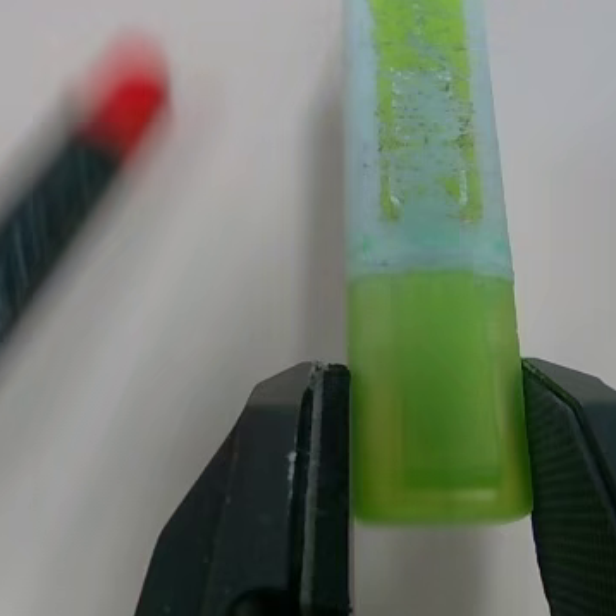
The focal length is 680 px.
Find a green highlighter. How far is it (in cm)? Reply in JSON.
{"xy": [434, 348], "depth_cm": 9.1}
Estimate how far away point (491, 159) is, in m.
0.104
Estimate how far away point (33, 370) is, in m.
0.141
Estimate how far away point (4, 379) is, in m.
0.140
